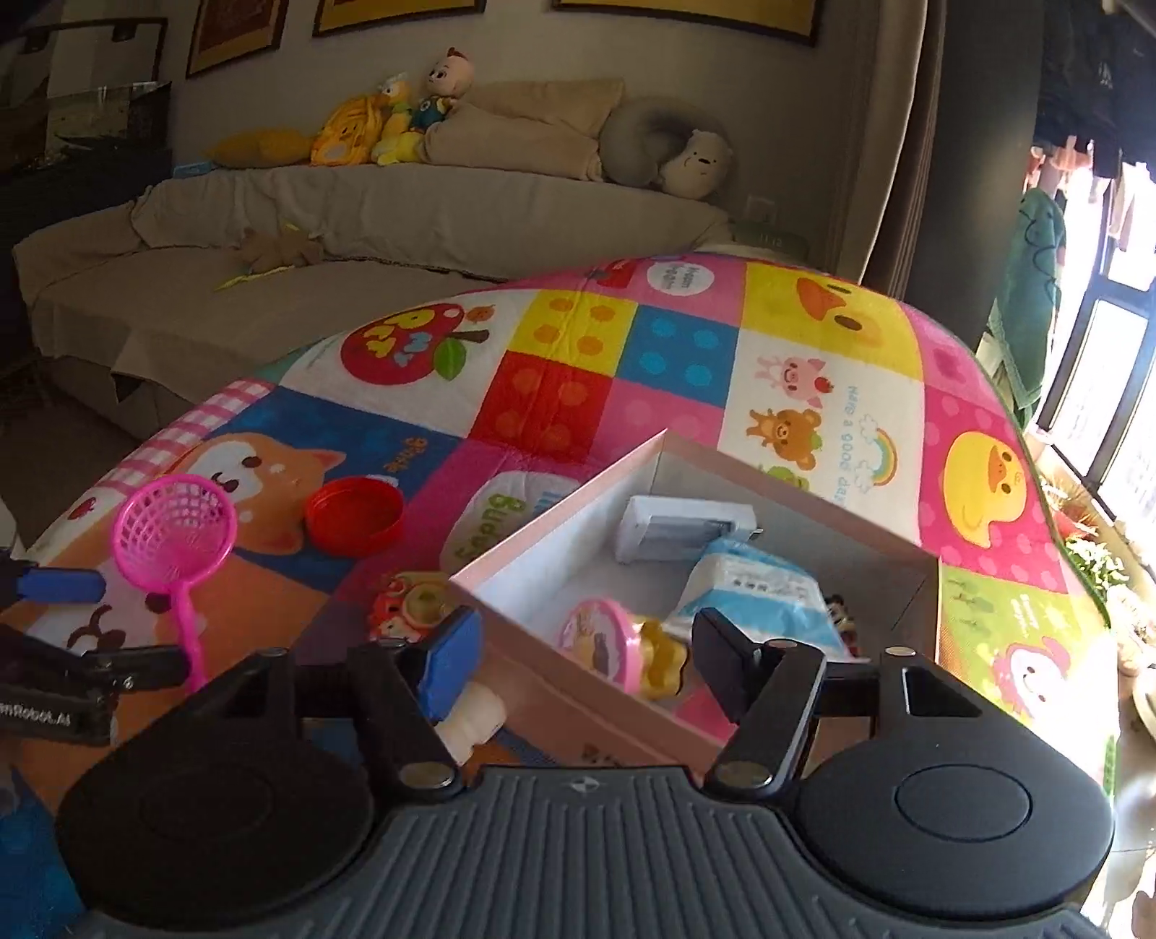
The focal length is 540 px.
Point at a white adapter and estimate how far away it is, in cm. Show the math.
Pixel: (683, 528)
Edges: (617, 529), (758, 529)
Span in pixels = 758 − 617 = 141 px
Actual span ≈ 8.3 cm
Depth = focal length × actual span ÷ span in pixels = 540 × 8.3 ÷ 141 = 31.8 cm
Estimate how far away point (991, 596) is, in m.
0.362
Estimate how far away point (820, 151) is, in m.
1.040
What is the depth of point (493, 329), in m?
0.479
